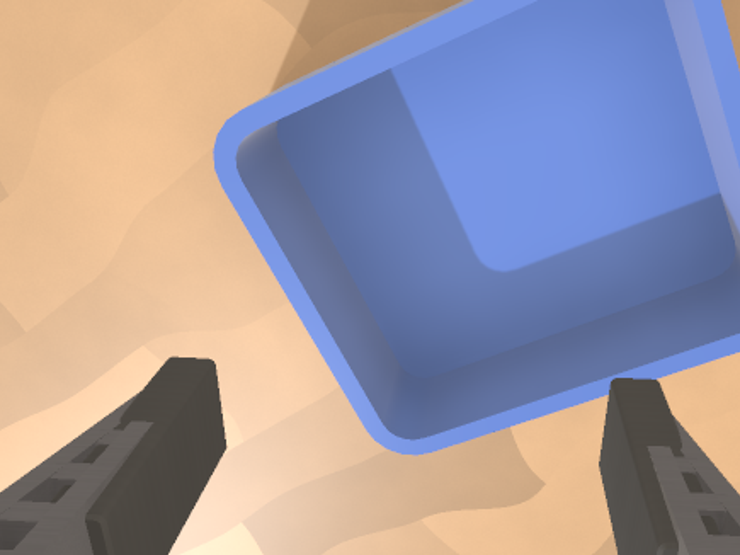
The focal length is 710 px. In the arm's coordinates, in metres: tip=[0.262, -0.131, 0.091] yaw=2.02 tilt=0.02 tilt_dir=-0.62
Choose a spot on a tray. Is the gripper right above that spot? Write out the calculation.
Tray: at (514, 210)
Spot straight below the gripper: (458, 192)
Gap right in the image: about 0.019 m
Gap up in the image: about -0.005 m
Image right, in the arm's axes = (cos(yaw), sin(yaw)) = (cos(2.02), sin(2.02)) = (-0.434, 0.901)
Image up, in the arm's axes = (-sin(yaw), cos(yaw)) = (-0.901, -0.434)
Move = gap right * image right + gap up * image up = 0.019 * (-0.434, 0.901) + (-0.005) * (-0.901, -0.434) = (-0.004, 0.019) m
Goal = tip + move = (0.262, -0.131) + (-0.004, 0.019) = (0.258, -0.112) m
Distance to move = sqrt((-0.004)^2 + 0.019^2) = 0.019 m
Lined up (within 0.02 m)? 0.019 < 0.02, so yes
